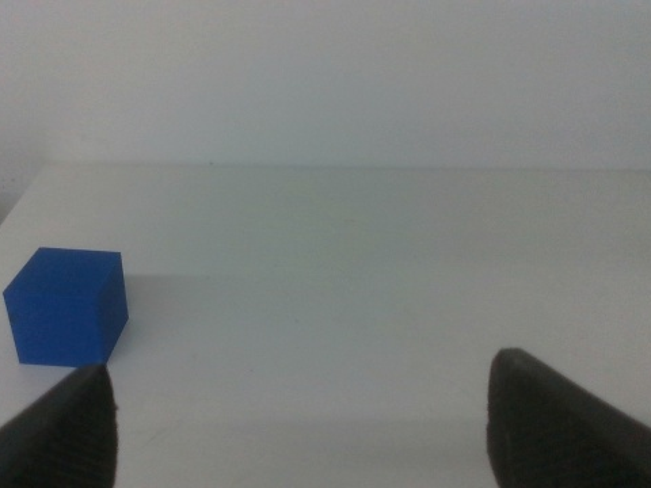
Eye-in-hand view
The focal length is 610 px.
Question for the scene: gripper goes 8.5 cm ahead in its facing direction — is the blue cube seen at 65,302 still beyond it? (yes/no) yes
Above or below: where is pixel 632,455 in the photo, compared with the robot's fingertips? below
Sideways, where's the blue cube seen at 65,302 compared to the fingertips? left: 12.7 cm
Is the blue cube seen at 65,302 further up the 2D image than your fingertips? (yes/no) yes
